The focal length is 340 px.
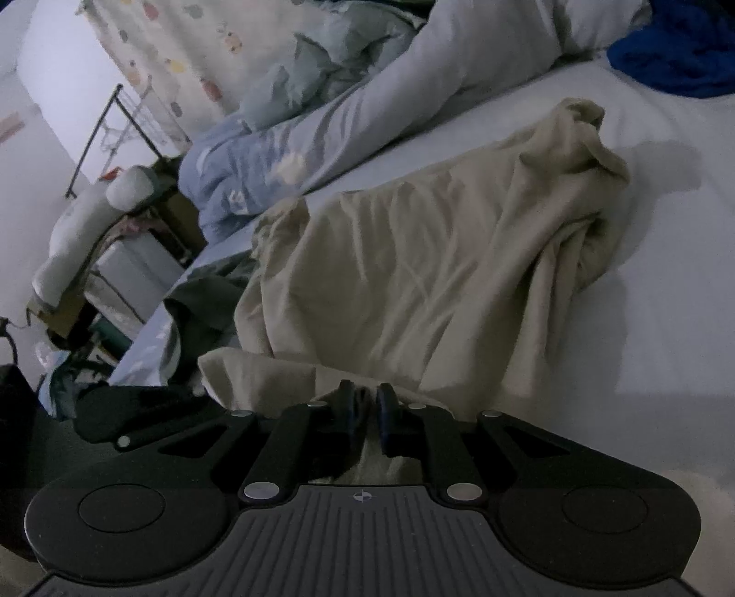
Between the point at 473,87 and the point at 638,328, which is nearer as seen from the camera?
the point at 638,328

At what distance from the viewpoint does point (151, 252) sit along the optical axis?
1.254 metres

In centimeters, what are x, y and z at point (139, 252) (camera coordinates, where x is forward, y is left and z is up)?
(120.1, 92.7, 22.2)

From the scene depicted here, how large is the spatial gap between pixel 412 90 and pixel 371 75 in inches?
7.08

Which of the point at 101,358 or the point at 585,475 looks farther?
the point at 101,358

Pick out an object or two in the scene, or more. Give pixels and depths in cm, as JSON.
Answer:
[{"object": "beige garment", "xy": [414, 276], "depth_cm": 27.1}, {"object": "drying rack", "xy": [124, 129], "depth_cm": 130.1}]

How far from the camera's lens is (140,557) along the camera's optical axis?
3.3cm

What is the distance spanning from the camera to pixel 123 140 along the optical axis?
136.2 centimetres

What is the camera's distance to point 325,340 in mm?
239

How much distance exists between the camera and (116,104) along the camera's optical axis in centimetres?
116.2

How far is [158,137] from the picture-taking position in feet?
4.476

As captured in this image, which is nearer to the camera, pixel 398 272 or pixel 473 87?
pixel 398 272

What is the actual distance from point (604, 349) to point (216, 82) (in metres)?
1.650

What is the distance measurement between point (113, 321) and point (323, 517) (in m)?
1.651

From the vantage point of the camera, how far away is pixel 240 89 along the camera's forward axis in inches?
47.70

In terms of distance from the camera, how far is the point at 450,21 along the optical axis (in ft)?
1.524

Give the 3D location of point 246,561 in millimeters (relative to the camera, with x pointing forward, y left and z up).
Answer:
(38, 17, -37)

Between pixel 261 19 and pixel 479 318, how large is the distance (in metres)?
1.470
